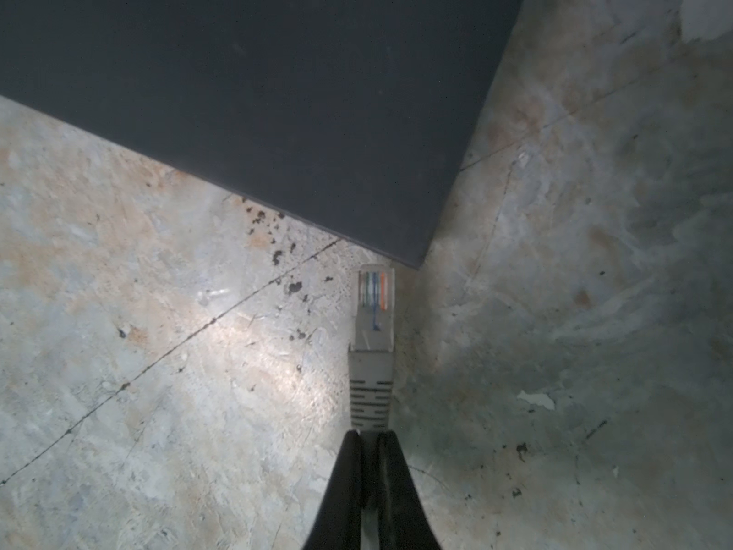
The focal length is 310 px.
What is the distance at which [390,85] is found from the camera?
0.241 ft

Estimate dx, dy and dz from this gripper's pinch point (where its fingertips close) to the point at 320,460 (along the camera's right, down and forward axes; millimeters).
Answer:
(-16, 12, 16)

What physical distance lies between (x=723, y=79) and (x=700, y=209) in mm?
33

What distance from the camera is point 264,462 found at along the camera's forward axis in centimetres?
11.4

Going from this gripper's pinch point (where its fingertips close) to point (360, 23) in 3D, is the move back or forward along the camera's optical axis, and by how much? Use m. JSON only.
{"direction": "back", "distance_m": 0.023}

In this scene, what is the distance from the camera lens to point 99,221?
0.114 meters

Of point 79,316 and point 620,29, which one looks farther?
point 79,316

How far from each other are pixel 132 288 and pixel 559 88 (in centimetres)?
15.5

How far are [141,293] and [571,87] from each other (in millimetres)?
155

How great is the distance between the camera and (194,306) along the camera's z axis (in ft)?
0.366

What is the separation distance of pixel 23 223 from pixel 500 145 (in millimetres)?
173

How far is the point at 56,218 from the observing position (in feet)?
0.380

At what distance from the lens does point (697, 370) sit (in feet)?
0.300

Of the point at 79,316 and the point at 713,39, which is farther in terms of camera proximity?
the point at 79,316

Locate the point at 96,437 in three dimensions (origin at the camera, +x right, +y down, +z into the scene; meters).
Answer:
(-0.106, 0.060, 0.123)

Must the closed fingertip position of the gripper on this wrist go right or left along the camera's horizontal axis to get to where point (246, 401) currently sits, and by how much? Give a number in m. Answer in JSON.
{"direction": "left", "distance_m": 0.043}

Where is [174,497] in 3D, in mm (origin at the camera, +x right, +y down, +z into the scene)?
(-74, 80, 121)

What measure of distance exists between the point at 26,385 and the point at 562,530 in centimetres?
20.5

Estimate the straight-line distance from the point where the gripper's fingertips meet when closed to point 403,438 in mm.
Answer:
17

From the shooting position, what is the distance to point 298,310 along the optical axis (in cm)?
10.6

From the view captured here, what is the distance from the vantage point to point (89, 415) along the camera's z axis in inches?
4.84

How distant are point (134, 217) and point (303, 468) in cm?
10.4

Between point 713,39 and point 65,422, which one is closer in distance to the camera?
point 713,39

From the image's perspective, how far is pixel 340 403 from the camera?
10.8cm

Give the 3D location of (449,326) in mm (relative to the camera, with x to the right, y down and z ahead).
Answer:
(27, 15, 100)
